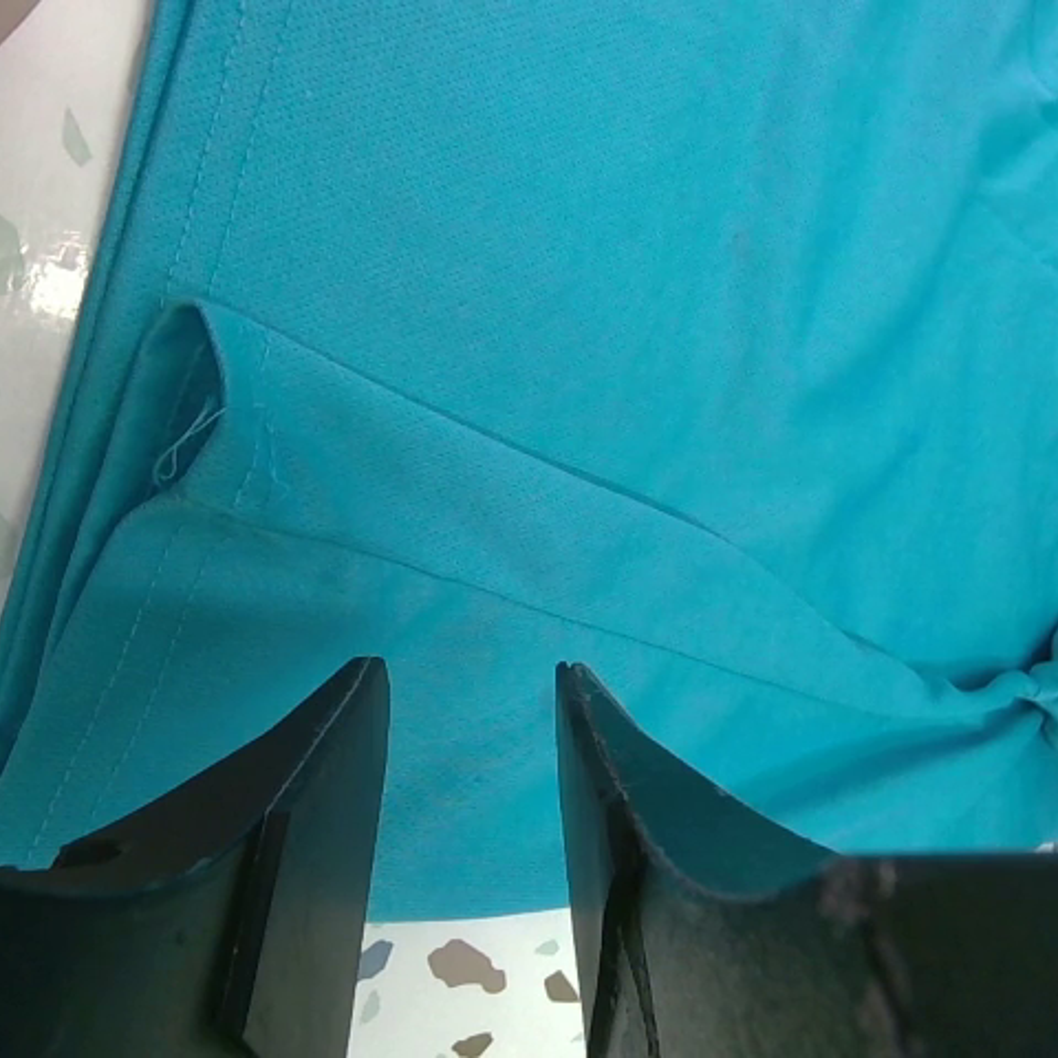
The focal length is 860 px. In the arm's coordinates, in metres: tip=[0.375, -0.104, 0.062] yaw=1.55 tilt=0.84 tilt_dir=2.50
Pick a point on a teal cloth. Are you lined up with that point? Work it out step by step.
Teal cloth: at (726, 353)
Where the gripper would land if lowered straight down: (357, 612)
Offset right in the image ≈ 0.113 m
Offset up in the image ≈ 0.057 m
Image right, in the arm's axes = (cos(yaw), sin(yaw)) = (cos(1.55), sin(1.55)) = (0.021, 1.000)
Image up, in the arm's axes = (-sin(yaw), cos(yaw)) = (-1.000, 0.021)
Move = offset right · image right + offset up · image up = 0.113 · (0.021, 1.000) + 0.057 · (-1.000, 0.021) = (-0.055, 0.114) m
Goal = tip + move = (0.375, -0.104) + (-0.055, 0.114) = (0.320, 0.010) m
Distance to move = √((-0.055)² + 0.114²) = 0.127 m
Lined up (within 0.02 m)? 0.127 ≥ 0.02, so no
